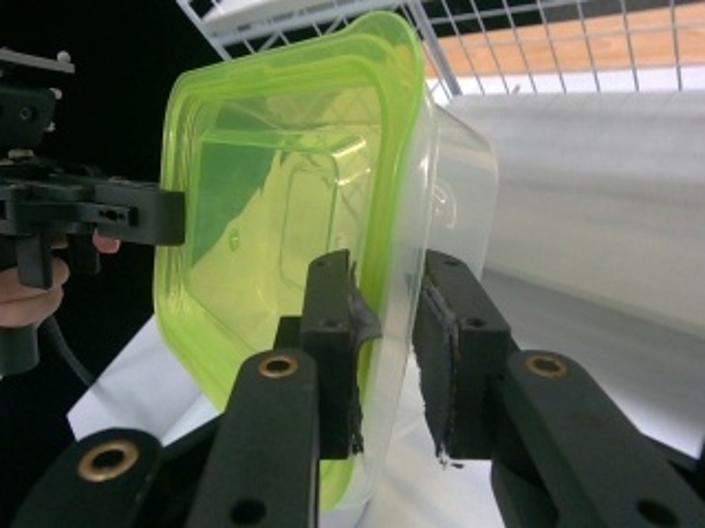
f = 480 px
Can you see whether the surface at (31,135) or the surface at (194,108) is farther from the camera? -> the surface at (31,135)
As seen in the photo, which lies farther from the camera: the container located at (276,199) or the surface at (525,95)? -> the surface at (525,95)
Is the surface at (666,364) less than 60 centimeters away from where the picture was taken? Write 1 for yes and 0 for no. -> 1
